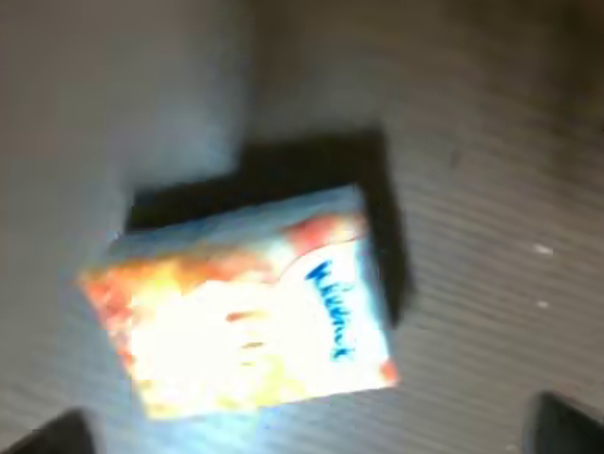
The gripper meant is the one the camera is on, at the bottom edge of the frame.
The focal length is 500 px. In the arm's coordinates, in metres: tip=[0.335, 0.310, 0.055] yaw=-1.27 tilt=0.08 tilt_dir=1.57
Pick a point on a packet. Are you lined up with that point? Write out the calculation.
Packet: at (237, 299)
Where the gripper would land: (312, 338)
Error right in the image ≈ -0.019 m
Error up in the image ≈ 0.010 m
Image right, in the arm's axes = (cos(yaw), sin(yaw)) = (cos(-1.27), sin(-1.27)) = (0.296, -0.955)
Image up, in the arm's axes = (-sin(yaw), cos(yaw)) = (0.955, 0.296)
Move = error right × image right + error up × image up = -0.019 × (0.296, -0.955) + 0.010 × (0.955, 0.296) = (0.004, 0.021) m
New position = tip + move = (0.335, 0.310) + (0.004, 0.021) = (0.339, 0.331) m
Length of the move = √(0.004² + 0.021²) = 0.021 m
Lined up (within 0.02 m)? 0.021 ≥ 0.02, so no
